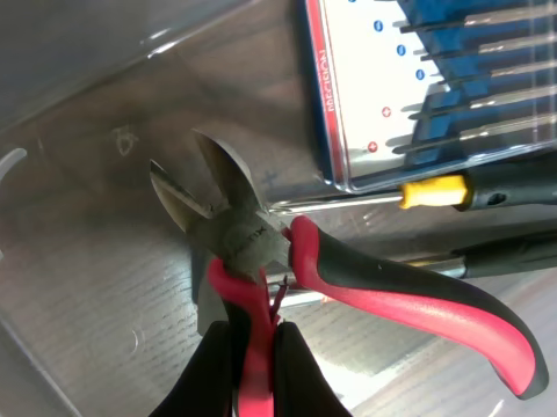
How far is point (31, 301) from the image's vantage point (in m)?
0.123

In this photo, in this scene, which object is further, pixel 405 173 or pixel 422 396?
pixel 422 396

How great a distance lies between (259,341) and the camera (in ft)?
0.263

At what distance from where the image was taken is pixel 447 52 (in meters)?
0.138

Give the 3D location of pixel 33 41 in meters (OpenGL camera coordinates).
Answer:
(-0.076, 0.052, -0.111)

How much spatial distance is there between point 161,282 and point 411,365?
0.382 ft

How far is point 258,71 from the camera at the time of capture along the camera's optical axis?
0.130 m

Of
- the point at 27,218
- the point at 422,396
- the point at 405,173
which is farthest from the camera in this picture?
the point at 422,396

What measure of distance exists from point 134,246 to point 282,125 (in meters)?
0.068

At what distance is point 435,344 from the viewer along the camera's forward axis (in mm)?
173

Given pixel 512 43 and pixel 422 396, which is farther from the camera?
pixel 422 396

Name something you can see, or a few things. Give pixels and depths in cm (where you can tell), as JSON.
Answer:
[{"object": "side cutters", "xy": [232, 226]}, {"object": "yellow-and-black screwdriver", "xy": [512, 183], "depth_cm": 14.5}, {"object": "black screwdriver", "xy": [534, 246], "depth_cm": 16.0}, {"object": "container floor", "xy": [81, 266], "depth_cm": 12.6}, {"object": "case", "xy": [464, 81], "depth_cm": 14.1}]

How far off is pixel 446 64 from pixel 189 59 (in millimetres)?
91

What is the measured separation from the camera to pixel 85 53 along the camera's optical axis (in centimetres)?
11.5

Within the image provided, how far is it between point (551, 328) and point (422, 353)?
0.071 metres

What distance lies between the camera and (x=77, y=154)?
120mm

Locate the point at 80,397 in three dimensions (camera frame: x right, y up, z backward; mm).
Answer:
(-73, -70, -134)

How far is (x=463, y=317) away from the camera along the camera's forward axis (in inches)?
3.35
